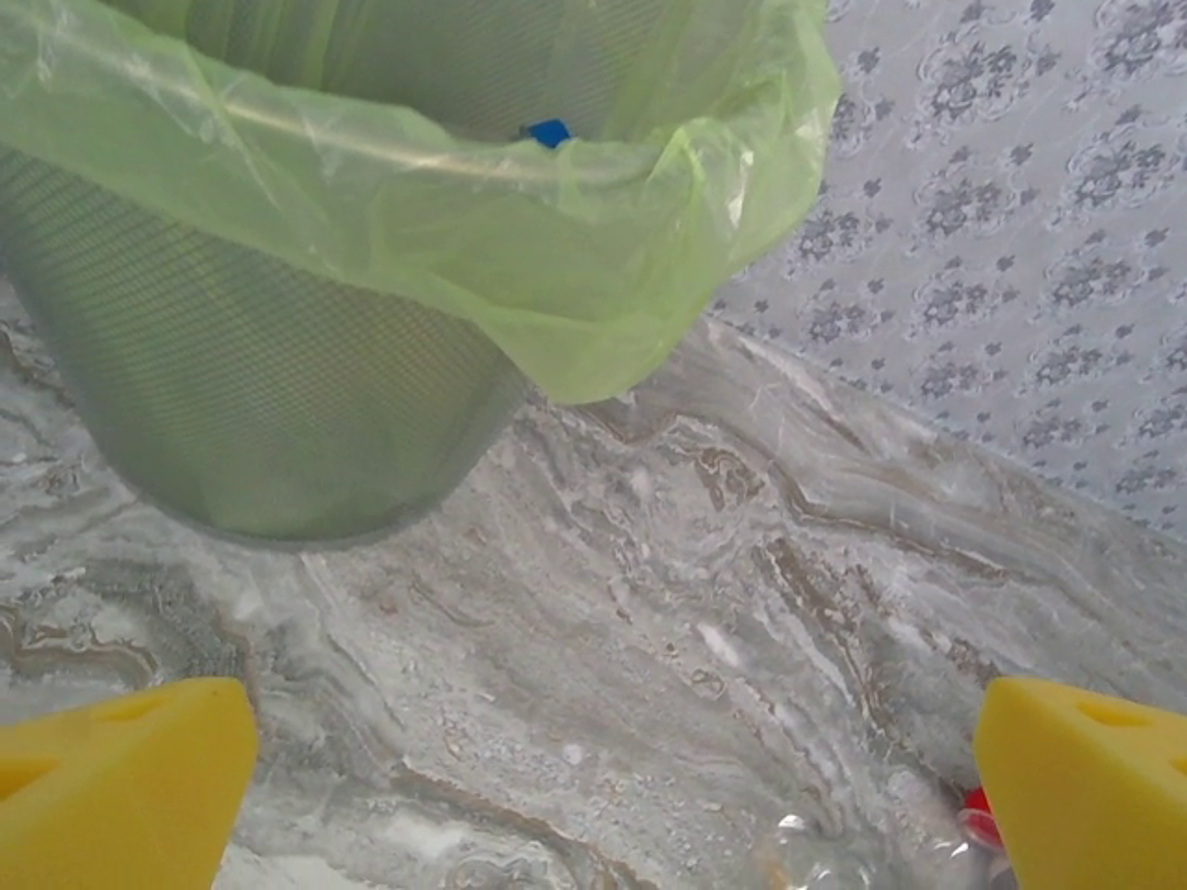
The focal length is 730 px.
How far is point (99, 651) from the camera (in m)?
0.313
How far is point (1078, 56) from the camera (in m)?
0.394
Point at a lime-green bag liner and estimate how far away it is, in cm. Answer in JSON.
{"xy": [331, 138], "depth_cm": 12.8}
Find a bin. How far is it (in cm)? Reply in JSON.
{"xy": [245, 193], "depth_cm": 13.2}
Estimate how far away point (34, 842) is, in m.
0.061
